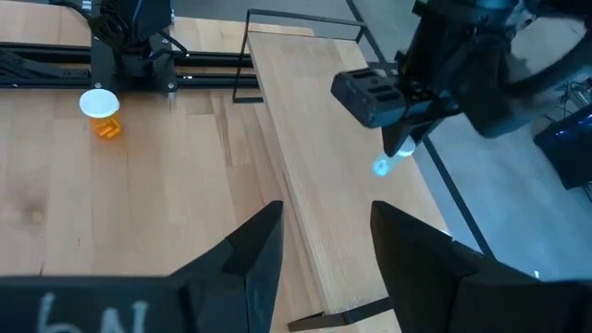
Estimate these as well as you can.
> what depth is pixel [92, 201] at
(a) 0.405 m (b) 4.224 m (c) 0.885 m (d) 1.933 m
(a) 0.405 m
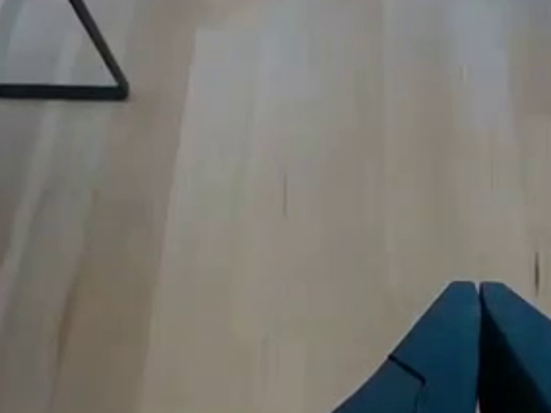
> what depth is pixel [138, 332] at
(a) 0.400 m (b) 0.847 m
(a) 0.400 m
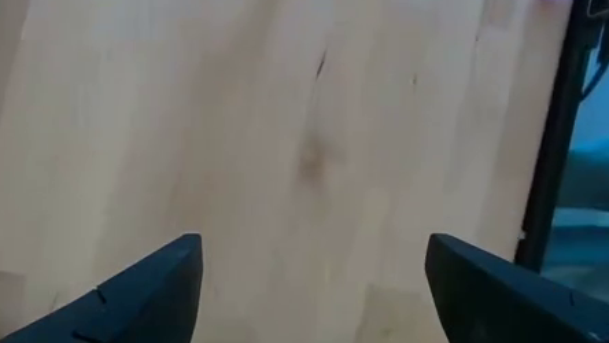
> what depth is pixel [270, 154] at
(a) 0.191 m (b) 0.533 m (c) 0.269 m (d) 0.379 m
(d) 0.379 m
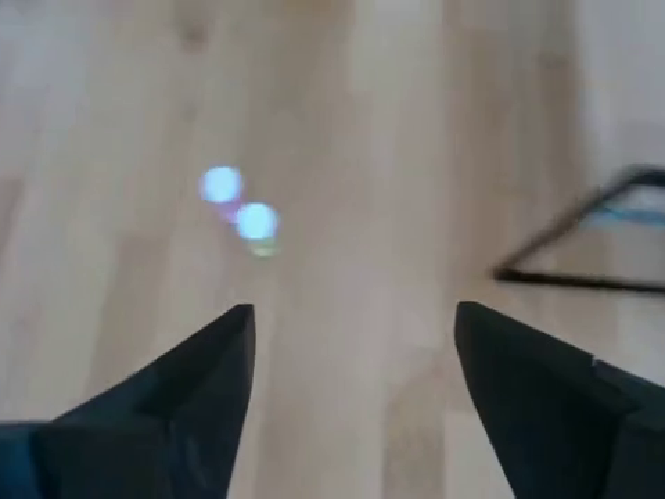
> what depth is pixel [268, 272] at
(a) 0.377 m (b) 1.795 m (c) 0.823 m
(a) 0.377 m
